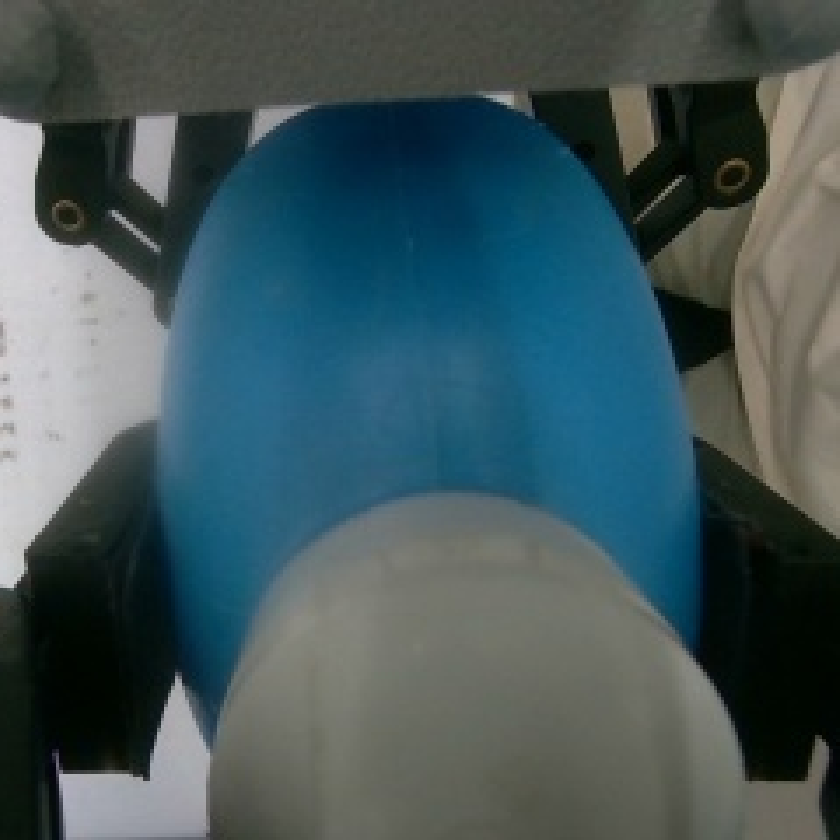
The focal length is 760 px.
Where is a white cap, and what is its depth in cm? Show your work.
Pixel: (470, 698)
Opposite edges: (239, 666), (698, 666)
Size in the image = 698 − 239 = 459 px
Real size ≈ 3.5 cm
Distance = focal length × real size / size in the image = 760 × 3.5 / 459 = 5.8 cm
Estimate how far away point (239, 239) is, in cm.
8.3
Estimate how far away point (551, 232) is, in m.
0.080
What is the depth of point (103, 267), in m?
0.331
